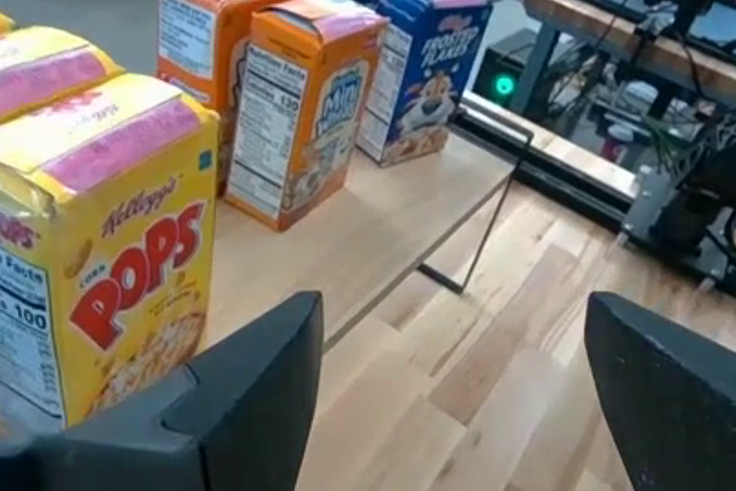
If the photo were flipped vertically, which side would the yellow box at x=77, y=206 be on, right or left? Answer: left
A puck slides from the yellow box at x=77, y=206 horizontally toward the left border of the image. Will it go over the image's central vertical line? Answer: no
